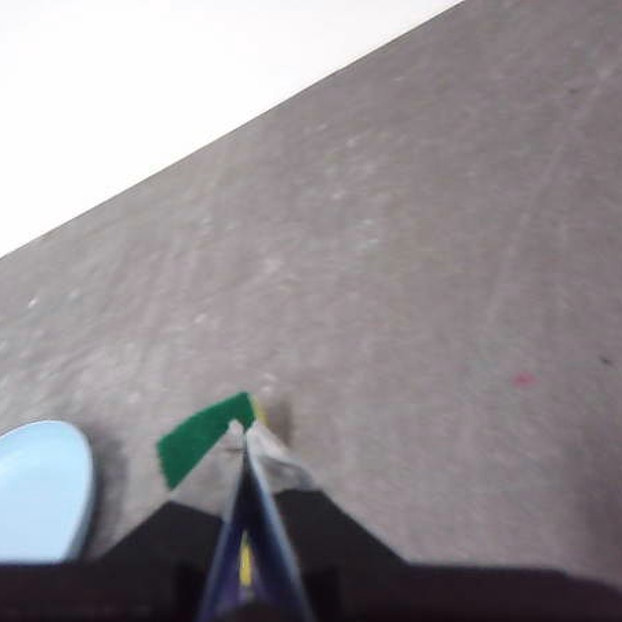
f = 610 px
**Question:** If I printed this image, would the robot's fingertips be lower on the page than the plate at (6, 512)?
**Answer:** No.

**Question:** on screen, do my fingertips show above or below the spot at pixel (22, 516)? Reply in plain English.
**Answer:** In the photo, the fingertips are above the spot at pixel (22, 516).

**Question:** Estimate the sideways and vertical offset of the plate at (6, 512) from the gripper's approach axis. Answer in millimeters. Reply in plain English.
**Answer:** To line the gripper up with the plate at (6, 512) in its own frame, it should move 181 millimetres to the left and 228 millimetres down.

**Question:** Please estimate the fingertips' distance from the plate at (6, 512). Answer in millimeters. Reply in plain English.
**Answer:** Straight-line range from the fingertips to the plate at (6, 512): 396 millimetres.

